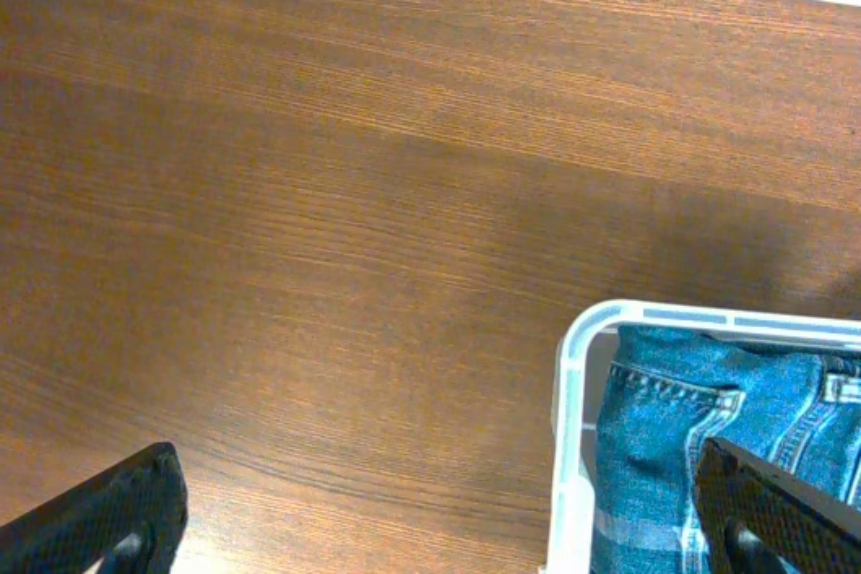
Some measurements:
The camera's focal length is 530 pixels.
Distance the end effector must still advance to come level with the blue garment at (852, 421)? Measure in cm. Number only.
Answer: 13.4
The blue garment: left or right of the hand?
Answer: right
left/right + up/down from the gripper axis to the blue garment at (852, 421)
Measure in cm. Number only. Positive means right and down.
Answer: (20.6, 10.6)
